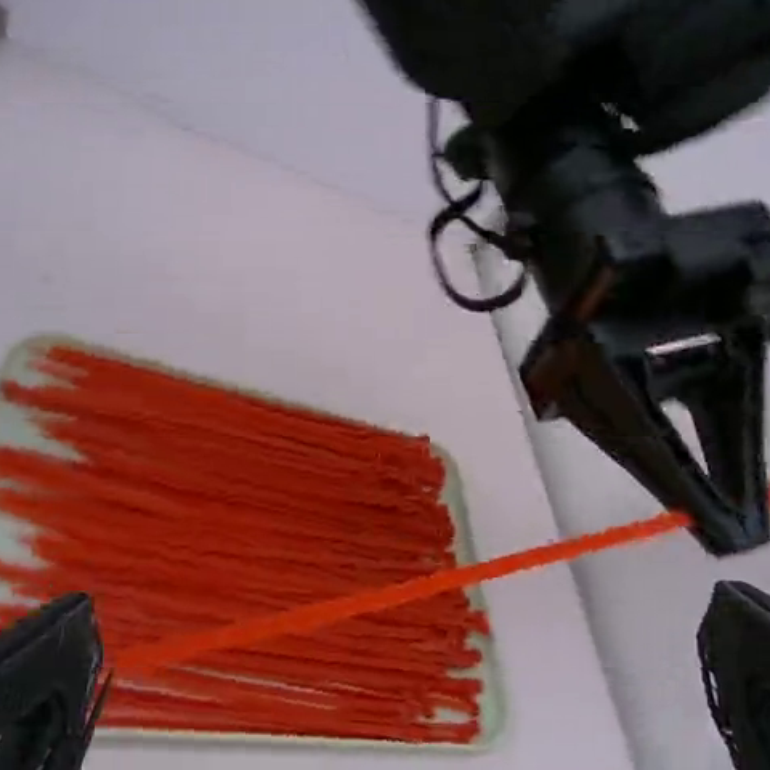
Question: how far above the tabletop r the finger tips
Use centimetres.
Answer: 29.5 cm

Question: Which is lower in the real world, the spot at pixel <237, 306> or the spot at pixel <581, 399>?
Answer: the spot at pixel <237, 306>

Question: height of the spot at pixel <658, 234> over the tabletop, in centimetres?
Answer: 32.8 cm

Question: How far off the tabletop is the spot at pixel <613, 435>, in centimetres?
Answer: 27.0 cm

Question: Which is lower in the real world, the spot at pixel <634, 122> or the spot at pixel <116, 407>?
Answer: the spot at pixel <116, 407>

